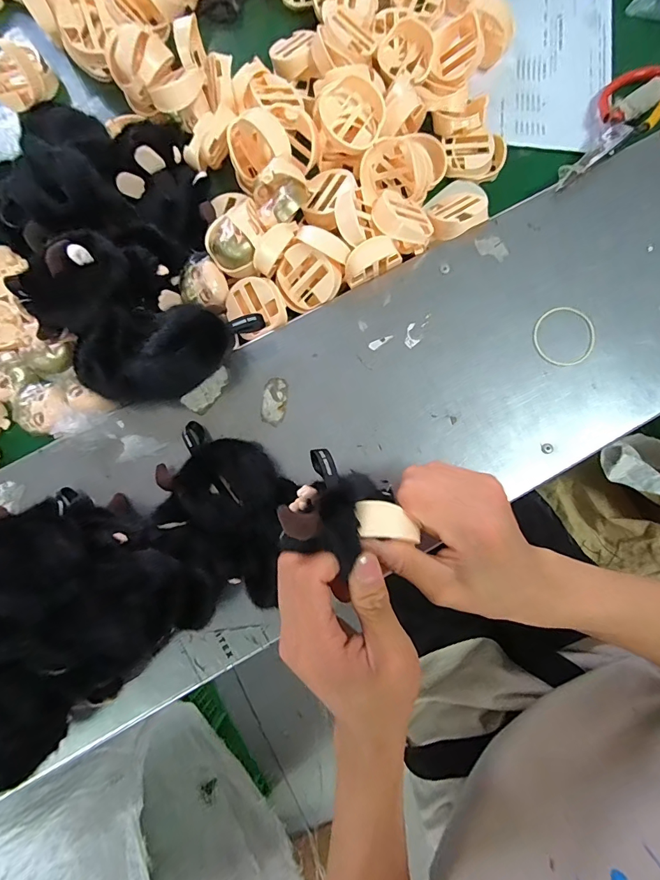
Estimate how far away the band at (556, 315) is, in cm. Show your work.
Edges: (531, 337), (596, 337)
True size ~ 6.0 cm
Size in the image = 596 - 531 = 65 px
Focal length ~ 410 px
Distance = focal length * true size / size in the image = 410 * 6.0 / 65 = 37.8 cm
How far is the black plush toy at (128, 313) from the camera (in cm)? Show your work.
Edges: (28, 262), (212, 375)
True size ~ 18.3 cm
Size in the image = sqrt((212 - 28)**2 + (375 - 262)**2) = 216 px
Distance = focal length * true size / size in the image = 410 * 18.3 / 216 = 34.7 cm
